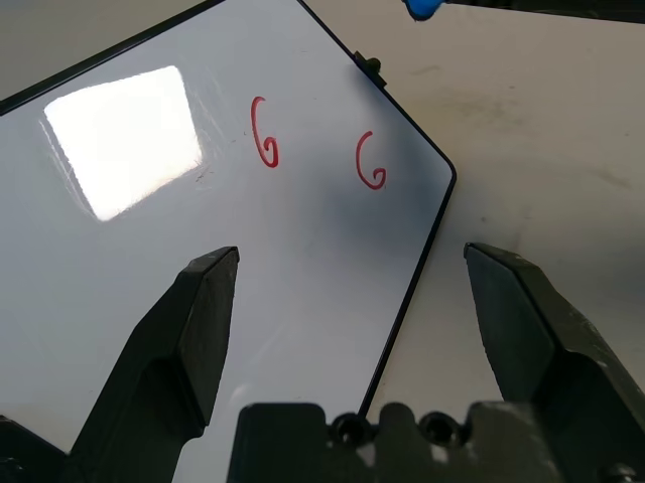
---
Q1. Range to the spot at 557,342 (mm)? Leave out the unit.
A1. 74

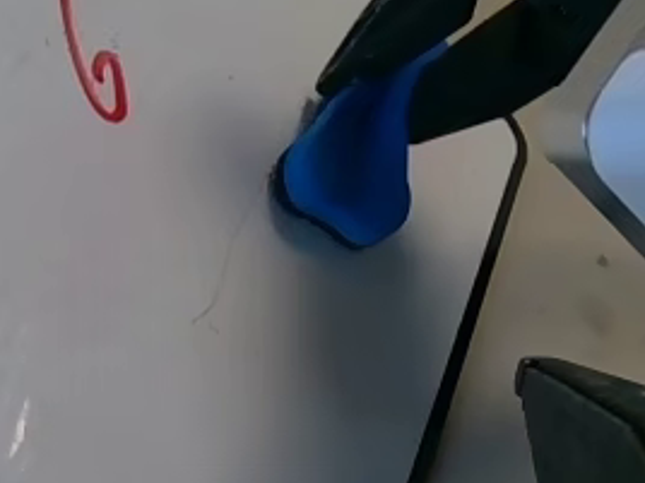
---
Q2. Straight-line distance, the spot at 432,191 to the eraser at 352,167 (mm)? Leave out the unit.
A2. 50

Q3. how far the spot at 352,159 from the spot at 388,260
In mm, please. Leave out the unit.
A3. 33

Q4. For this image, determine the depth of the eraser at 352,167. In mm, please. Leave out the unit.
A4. 251

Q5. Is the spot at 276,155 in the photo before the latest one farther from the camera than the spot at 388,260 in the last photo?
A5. no

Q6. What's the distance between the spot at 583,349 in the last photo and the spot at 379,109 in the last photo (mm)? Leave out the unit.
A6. 92

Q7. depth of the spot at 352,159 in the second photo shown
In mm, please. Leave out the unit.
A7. 250

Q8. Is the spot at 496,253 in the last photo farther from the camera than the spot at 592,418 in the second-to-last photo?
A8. yes

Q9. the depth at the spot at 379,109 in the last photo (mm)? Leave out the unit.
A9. 250

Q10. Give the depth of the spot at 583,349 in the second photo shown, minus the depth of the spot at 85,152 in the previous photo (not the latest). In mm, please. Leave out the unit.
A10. 114

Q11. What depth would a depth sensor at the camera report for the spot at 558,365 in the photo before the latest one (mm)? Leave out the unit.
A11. 75

